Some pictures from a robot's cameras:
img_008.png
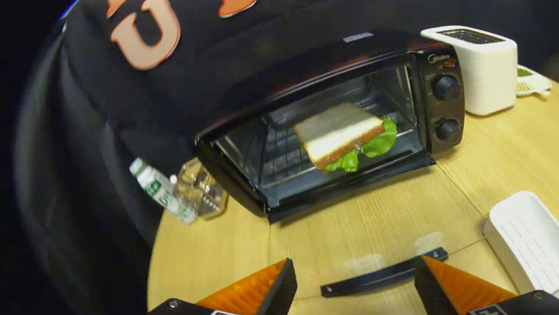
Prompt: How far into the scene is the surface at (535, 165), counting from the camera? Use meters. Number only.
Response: 0.183

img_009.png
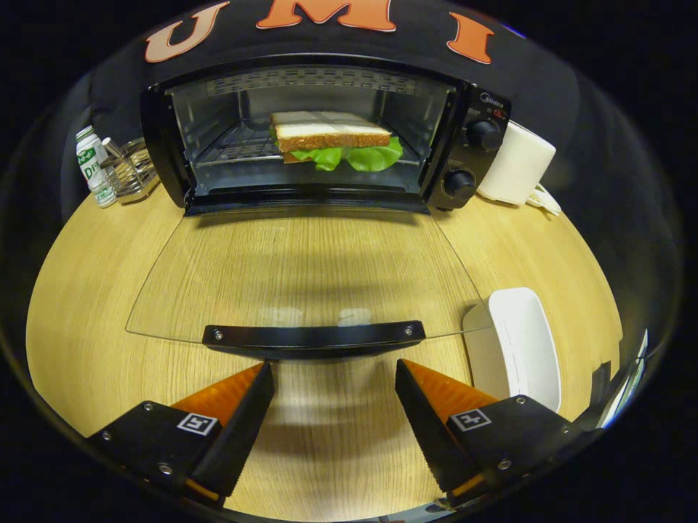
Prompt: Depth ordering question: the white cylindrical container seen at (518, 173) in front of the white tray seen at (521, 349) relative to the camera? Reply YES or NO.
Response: NO

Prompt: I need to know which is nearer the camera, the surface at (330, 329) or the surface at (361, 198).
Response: surface at (330, 329)

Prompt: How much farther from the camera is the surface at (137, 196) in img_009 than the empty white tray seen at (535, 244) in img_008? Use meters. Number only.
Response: 0.128

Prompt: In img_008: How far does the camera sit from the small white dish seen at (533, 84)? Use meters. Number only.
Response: 0.265

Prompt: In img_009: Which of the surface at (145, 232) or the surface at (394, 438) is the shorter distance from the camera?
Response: surface at (394, 438)

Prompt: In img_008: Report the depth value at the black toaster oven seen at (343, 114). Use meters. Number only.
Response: 0.321

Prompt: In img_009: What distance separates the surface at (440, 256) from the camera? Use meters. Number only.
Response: 0.240

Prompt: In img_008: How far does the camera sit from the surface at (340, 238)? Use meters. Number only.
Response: 0.284

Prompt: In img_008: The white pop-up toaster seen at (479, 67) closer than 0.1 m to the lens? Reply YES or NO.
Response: NO

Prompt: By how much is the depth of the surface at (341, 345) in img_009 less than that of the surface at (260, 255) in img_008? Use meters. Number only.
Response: 0.210

